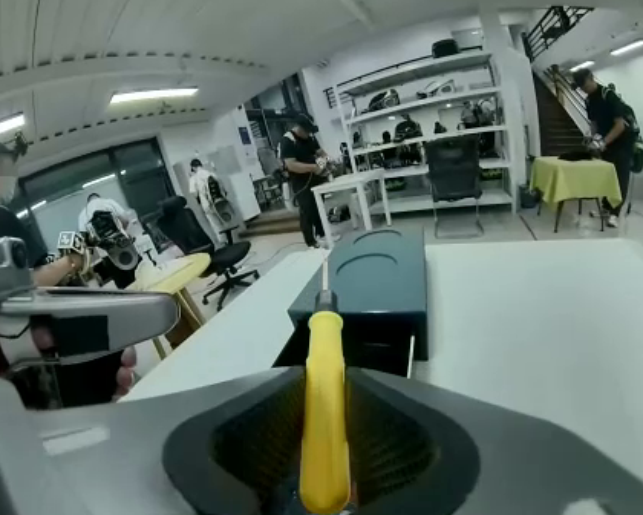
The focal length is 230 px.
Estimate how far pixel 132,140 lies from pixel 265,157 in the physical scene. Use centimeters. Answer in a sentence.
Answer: In the real scene, pixel 265,157 and pixel 132,140 are separated by 325.9 centimeters, point to point.
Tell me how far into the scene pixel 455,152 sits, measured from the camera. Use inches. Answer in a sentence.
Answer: In this image, the depth of pixel 455,152 is roughly 71.3 inches.
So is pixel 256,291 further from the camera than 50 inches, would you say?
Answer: No.
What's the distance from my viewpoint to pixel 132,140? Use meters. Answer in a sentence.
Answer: The z-distance from the camera to pixel 132,140 is 3.409 meters.
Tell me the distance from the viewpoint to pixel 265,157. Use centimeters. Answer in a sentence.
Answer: Measured from the camera, pixel 265,157 is 587.9 centimeters away.
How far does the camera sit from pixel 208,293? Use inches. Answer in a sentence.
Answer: The camera sees pixel 208,293 at a depth of 92.8 inches.
